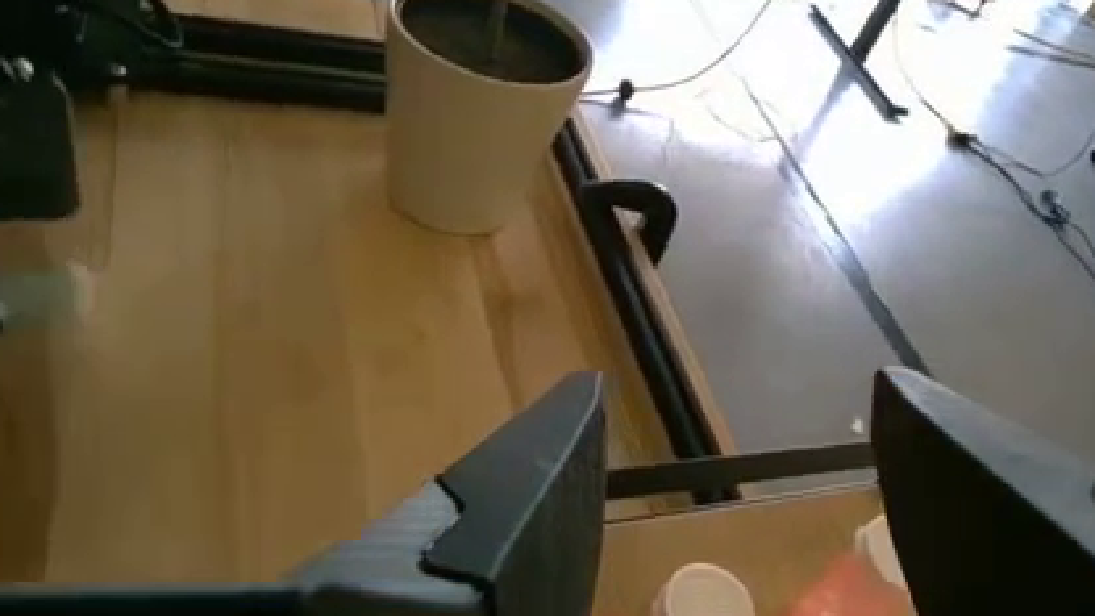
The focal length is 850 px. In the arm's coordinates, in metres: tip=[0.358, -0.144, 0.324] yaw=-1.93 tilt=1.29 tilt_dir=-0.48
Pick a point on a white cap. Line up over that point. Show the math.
White cap: at (704, 606)
Where the gripper would land: below the picture
Error right in the picture: about 0.048 m
Error up in the picture: about 0.048 m
Picture right, in the arm's axes = (cos(yaw), sin(yaw)) = (cos(-1.93), sin(-1.93)) = (-0.352, -0.936)
Picture up, in the arm's axes = (-sin(yaw), cos(yaw)) = (0.936, -0.352)
Move = error right * picture right + error up * picture up = 0.048 * (-0.352, -0.936) + 0.048 * (0.936, -0.352) = (0.028, -0.062) m
Target = tip + move = (0.358, -0.144) + (0.028, -0.062) = (0.386, -0.206) m
Length of the move = sqrt(0.028^2 + (-0.062)^2) = 0.068 m
Lined up before moving (within 0.02 m)? 0.068 >= 0.02, so no
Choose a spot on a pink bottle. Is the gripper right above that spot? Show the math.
Pink bottle: at (851, 601)
Where the gripper would land: below the picture
Error right in the picture: about 0.112 m
Error up in the picture: about 0.075 m
Picture right, in the arm's axes = (cos(yaw), sin(yaw)) = (cos(-1.93), sin(-1.93)) = (-0.352, -0.936)
Picture up, in the arm's axes = (-sin(yaw), cos(yaw)) = (0.936, -0.352)
Move = error right * picture right + error up * picture up = 0.112 * (-0.352, -0.936) + 0.075 * (0.936, -0.352) = (0.031, -0.131) m
Target = tip + move = (0.358, -0.144) + (0.031, -0.131) = (0.389, -0.275) m
Length of the move = sqrt(0.031^2 + (-0.131)^2) = 0.135 m
Lined up (within 0.02 m)? 0.135 >= 0.02, so no
